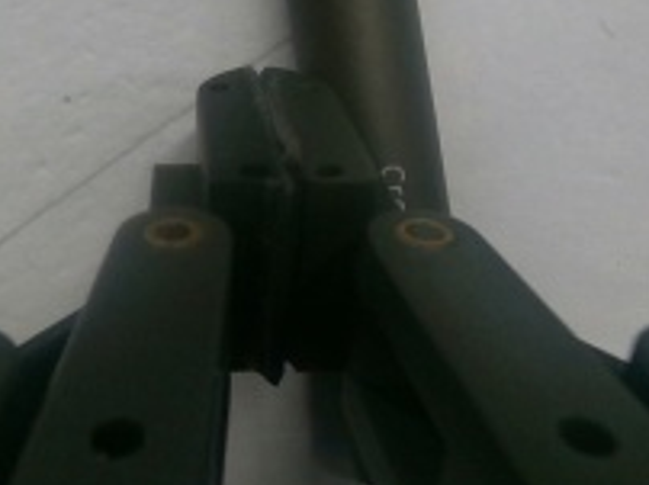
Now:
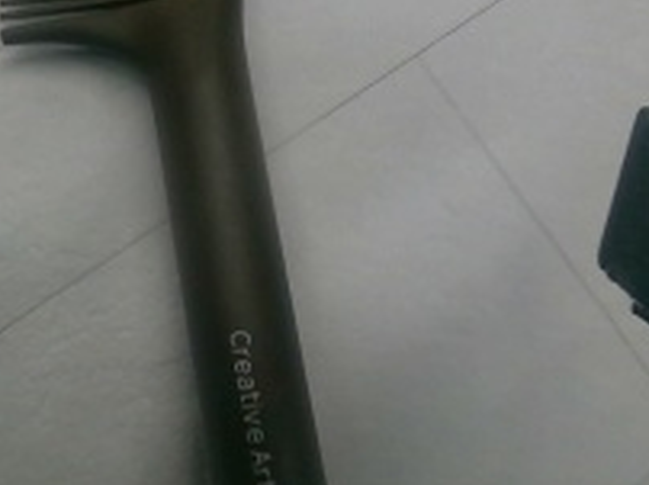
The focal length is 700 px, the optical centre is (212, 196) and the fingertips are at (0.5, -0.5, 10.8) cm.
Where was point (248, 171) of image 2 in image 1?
out of view
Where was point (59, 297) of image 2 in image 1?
[157, 137]
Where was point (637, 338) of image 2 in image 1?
out of view
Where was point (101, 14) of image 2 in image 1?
out of view
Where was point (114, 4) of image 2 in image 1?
out of view
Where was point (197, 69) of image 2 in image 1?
out of view
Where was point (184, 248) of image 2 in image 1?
[317, 70]
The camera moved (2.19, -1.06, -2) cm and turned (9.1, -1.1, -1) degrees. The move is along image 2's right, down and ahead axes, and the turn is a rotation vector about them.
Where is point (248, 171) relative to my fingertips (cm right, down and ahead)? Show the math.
Match in image 1: out of view, so can't triangulate
Depth ≈ 12.3 cm
Right of the camera = (x - centre x) * depth / focal length = (248 - 212) * 12.3 / 700 = 0.6 cm
Down from the camera = (y - centre y) * depth / focal length = (171 - 196) * 12.3 / 700 = -0.4 cm
From the fingertips = (right, down, depth) - fingertips = (0.6, -0.4, 12.3) - (0.5, -0.5, 10.8) = (0.1, 0.1, 1.5) cm
Between the fingers? maybe
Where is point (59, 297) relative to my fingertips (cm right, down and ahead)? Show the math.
Match in image 1: (157, 137)
Lens distortion: small
Without the rotation = (157, 137) rotated by (-9.1, 1.1, 1) degrees = (171, 248)
Parallax in x = 171 - 59 = 112 px
Pixels from centre = 171 - 212 = -41 px
Depth = (focal length * move right - pixels from centre * move ahead) / parallax = (700 * 2.19 - (-41) * (-2)) / 112 = (1533 - 82) / 112 = 1451 / 112 = 13.0 cm
Right of the camera = (x - centre x) * depth / focal length = (59 - 212) * 13.0 / 700 = -2.8 cm
Down from the camera = (y - centre y) * depth / focal length = (297 - 196) * 13.0 / 700 = 1.9 cm
From the fingertips = (right, down, depth) - fingertips = (-2.8, 1.9, 13.0) - (0.5, -0.5, 10.8) = (-3.3, 2.4, 2.2) cm
Between the fingers? no
